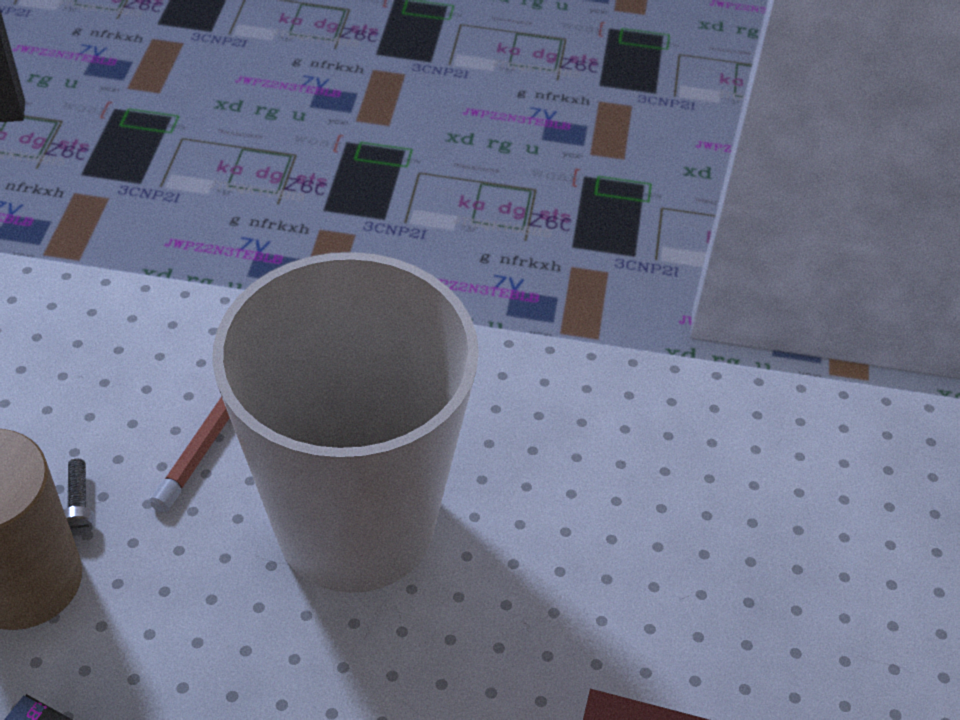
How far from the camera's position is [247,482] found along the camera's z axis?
0.476 m

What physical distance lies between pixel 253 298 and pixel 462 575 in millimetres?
118

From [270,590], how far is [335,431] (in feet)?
0.187

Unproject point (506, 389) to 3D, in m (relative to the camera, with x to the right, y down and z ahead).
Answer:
(0.010, 0.011, 0.506)

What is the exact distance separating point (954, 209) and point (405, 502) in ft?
4.117

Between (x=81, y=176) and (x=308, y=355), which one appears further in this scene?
(x=81, y=176)

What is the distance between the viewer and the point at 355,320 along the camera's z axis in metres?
0.435

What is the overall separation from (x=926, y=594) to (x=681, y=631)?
8.5cm

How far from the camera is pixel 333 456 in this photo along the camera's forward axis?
372 mm

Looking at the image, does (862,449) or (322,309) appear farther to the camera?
(862,449)

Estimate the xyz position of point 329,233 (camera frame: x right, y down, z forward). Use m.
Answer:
(-0.200, -0.168, 1.843)

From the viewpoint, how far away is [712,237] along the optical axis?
1.644m

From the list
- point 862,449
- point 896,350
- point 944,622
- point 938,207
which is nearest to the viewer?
point 944,622

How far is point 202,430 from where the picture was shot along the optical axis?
1.576 feet

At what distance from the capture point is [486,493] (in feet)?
1.566

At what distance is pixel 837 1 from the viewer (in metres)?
1.343

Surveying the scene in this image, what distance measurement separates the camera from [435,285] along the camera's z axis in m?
0.412
